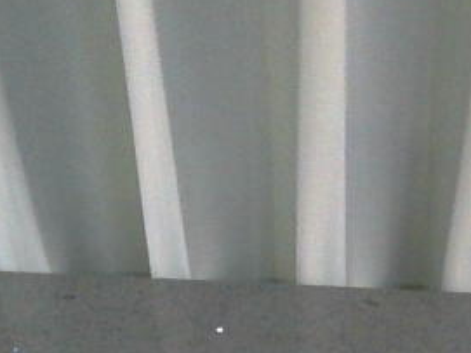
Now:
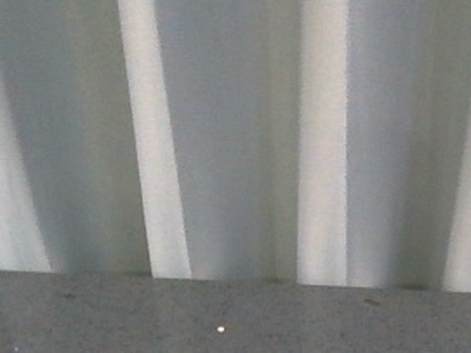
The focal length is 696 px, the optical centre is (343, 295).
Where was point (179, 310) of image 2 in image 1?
[178, 311]
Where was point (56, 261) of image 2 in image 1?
[55, 262]
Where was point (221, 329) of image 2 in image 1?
[220, 330]
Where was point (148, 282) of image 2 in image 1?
[147, 283]
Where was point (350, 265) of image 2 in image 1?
[349, 265]
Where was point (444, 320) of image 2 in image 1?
[443, 321]
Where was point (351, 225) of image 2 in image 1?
[350, 225]
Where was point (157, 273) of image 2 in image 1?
[156, 274]
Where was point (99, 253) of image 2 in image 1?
[99, 253]
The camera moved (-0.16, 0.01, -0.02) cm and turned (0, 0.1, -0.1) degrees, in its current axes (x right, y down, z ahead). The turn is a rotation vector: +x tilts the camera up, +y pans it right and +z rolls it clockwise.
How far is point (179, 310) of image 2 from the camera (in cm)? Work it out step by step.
Match in image 1: (178, 311)
Lens distortion: small
With the camera's turn undone = (178, 311) rotated by (0, -0.1, 0.1) degrees = (177, 311)
Parallax in x = 177 - 179 = -2 px, too small to triangulate
Estimated depth ≈ 63.4 cm
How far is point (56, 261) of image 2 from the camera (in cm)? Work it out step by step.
Match in image 1: (55, 262)
Lens distortion: small
With the camera's turn undone = (55, 262) rotated by (0, -0.1, 0.1) degrees = (54, 261)
Parallax in x = 54 - 56 = -2 px, too small to triangulate
Estimated depth ≈ 67.8 cm
